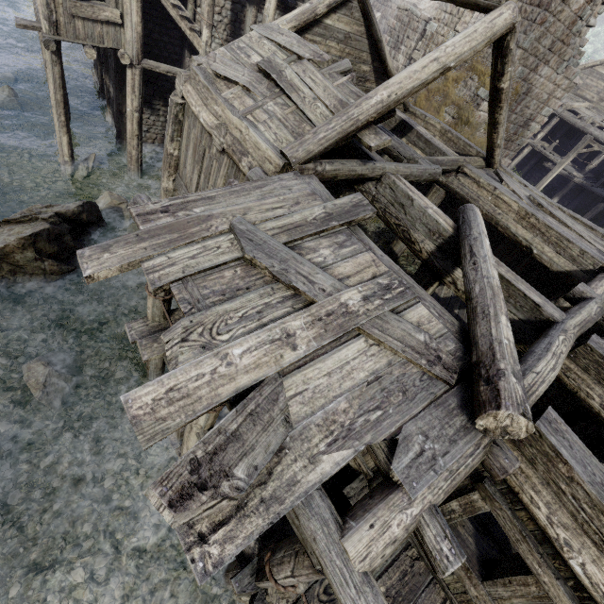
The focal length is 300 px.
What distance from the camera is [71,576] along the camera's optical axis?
208 inches

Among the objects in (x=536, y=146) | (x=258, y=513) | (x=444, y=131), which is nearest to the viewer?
(x=258, y=513)

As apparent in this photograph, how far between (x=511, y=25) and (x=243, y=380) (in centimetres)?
798

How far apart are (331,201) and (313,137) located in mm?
1423

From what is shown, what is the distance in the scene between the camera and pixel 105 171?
504 inches

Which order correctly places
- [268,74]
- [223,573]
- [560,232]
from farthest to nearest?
[560,232] > [268,74] > [223,573]

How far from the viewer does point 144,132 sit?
45.9ft

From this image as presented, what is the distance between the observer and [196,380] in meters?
2.76

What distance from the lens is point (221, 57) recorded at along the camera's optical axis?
6871 mm

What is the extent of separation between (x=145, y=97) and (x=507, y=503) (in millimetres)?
17246

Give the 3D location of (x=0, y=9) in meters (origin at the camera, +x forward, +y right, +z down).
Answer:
(19.95, -19.92, -19.30)

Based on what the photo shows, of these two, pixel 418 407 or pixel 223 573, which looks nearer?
pixel 418 407

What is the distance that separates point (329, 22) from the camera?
8492mm

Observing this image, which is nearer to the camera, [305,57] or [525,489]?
[525,489]

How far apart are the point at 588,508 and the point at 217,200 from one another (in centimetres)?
552

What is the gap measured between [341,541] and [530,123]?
22.7 metres

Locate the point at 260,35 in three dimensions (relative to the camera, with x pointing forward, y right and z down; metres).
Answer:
(7.41, -1.01, -6.55)

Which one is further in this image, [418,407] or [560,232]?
[560,232]

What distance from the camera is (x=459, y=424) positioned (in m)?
2.96

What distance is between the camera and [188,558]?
2.10m

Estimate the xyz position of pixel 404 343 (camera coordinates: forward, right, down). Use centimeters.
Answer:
(338, 114, 46)

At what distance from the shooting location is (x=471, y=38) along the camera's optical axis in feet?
17.9

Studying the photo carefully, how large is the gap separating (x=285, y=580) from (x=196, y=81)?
9.28 meters
